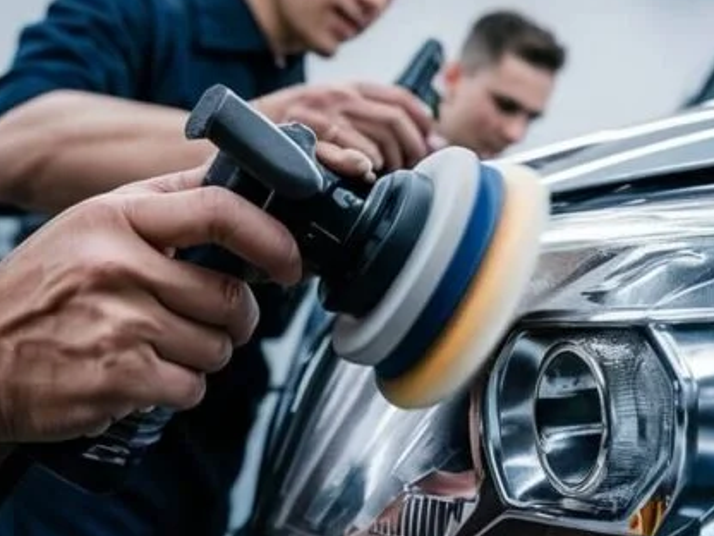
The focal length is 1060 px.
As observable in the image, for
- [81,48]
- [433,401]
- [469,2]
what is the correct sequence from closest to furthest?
[433,401]
[81,48]
[469,2]

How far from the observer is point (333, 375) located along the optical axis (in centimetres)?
73

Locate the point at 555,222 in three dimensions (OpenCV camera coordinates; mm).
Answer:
(107, -25, 565)

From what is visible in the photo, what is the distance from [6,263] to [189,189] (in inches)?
4.5

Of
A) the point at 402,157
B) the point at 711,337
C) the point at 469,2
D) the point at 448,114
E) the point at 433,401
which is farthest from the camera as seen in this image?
the point at 469,2

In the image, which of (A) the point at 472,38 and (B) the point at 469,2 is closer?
(A) the point at 472,38

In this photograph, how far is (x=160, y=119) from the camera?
1.18 metres

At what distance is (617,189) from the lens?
0.56m

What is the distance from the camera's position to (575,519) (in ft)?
1.62

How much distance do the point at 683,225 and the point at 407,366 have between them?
0.15 m

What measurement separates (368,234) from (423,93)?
656 mm

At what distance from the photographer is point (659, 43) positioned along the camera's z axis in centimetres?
511

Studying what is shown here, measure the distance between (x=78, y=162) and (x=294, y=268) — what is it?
0.72m

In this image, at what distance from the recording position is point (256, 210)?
1.83 feet

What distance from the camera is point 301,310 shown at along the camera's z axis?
1644mm

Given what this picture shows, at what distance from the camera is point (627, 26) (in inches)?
200

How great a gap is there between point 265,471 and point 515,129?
2.52 metres

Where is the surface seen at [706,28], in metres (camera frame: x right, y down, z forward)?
(1.73, -1.19, 5.07)

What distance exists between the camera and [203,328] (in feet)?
1.98

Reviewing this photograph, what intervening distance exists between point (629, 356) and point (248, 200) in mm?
213

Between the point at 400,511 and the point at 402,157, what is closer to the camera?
the point at 400,511

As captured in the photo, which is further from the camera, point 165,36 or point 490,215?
point 165,36

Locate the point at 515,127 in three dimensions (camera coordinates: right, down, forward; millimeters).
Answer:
(482, -425, 3176)
